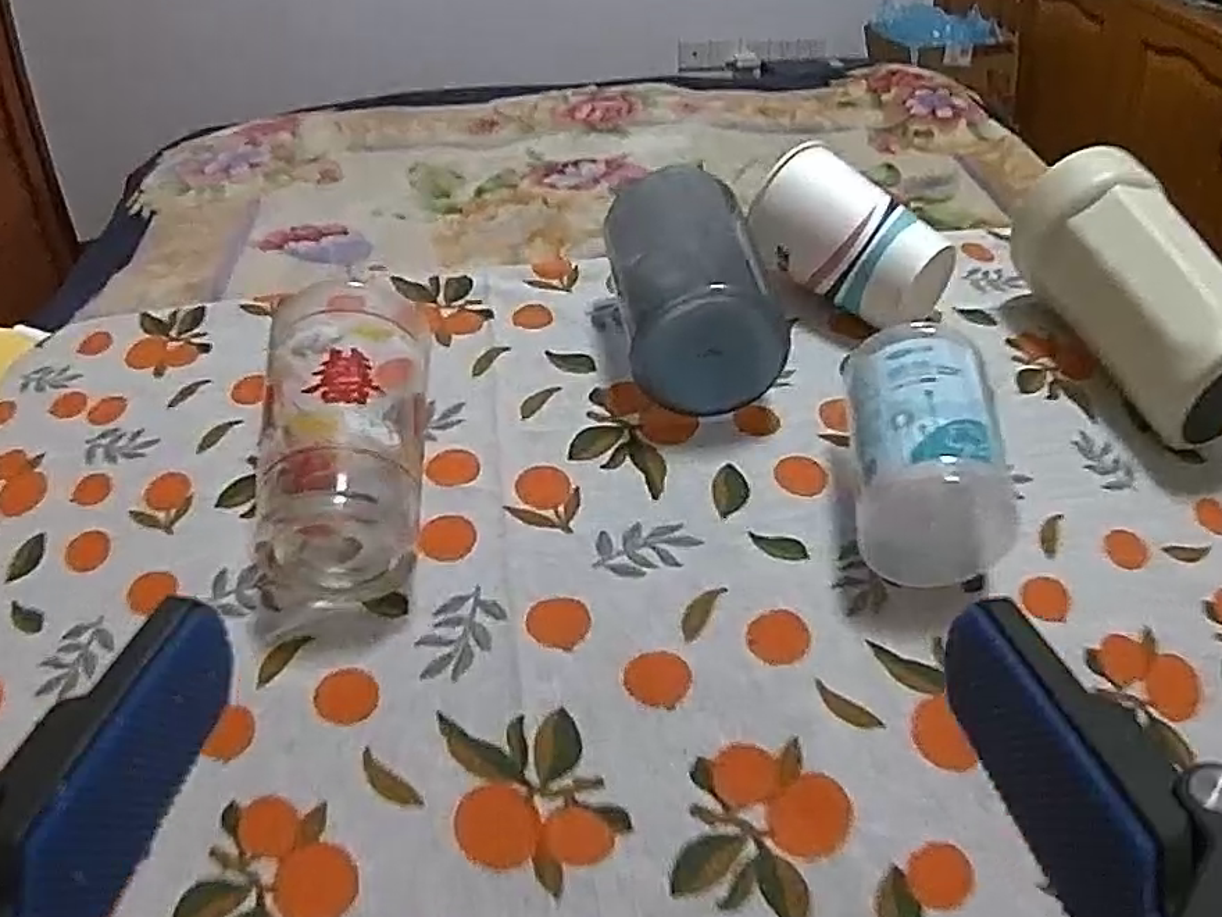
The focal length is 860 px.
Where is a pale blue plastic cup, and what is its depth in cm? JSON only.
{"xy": [925, 456], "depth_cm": 25.4}
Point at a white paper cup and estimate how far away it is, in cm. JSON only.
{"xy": [851, 254], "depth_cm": 37.1}
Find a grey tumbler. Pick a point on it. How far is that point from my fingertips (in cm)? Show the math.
Where the fingertips would meet: pixel (591, 583), depth ≈ 13.1 cm
Grey tumbler: pixel (696, 310), depth ≈ 31.8 cm
Ahead = object depth - fingertip depth = 31.8 - 13.1 = 18.7 cm
Right of the fingertips ≈ 3.9 cm
Down from the fingertips ≈ -5.4 cm
Distance = sqrt(ahead^2 + right^2 + down^2) = sqrt(18.7^2 + 3.9^2 + (-5.4)^2) = 19.9 cm
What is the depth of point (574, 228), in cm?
103.2
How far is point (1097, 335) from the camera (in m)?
0.34
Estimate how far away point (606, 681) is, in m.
0.25
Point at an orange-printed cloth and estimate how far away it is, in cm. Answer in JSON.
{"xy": [601, 773], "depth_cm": 22.5}
